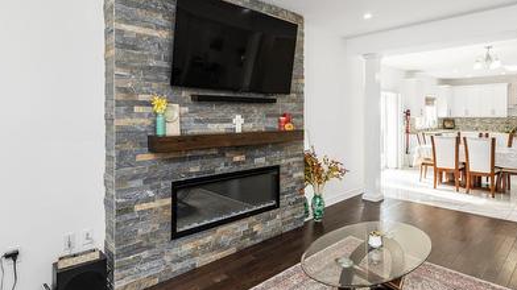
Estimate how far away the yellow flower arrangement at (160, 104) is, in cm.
245.7
